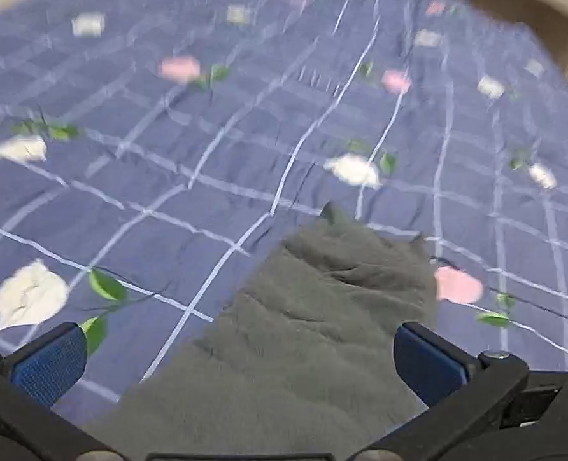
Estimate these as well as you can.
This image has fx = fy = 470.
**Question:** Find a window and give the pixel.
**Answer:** I don't see a window.

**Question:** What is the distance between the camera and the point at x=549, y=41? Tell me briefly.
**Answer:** 149.4cm.

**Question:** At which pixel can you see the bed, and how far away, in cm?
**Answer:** x=298, y=105, 47.7cm

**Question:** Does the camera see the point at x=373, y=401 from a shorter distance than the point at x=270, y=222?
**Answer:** Yes.

